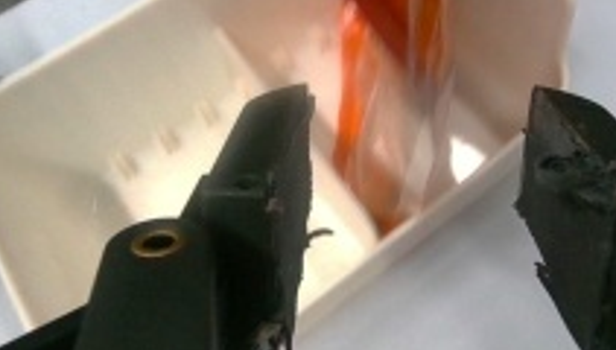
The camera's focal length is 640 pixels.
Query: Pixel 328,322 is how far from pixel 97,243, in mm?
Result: Roughly 121 mm in a straight line.
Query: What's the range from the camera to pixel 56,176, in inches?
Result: The camera is 12.5 in from pixel 56,176.
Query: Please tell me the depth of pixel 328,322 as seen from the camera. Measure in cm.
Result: Roughly 29.5 cm.
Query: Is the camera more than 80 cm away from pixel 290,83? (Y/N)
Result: N
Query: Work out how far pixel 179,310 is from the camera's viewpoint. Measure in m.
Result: Its depth is about 0.065 m.
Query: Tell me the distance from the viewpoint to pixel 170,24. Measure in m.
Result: Approximately 0.290 m.
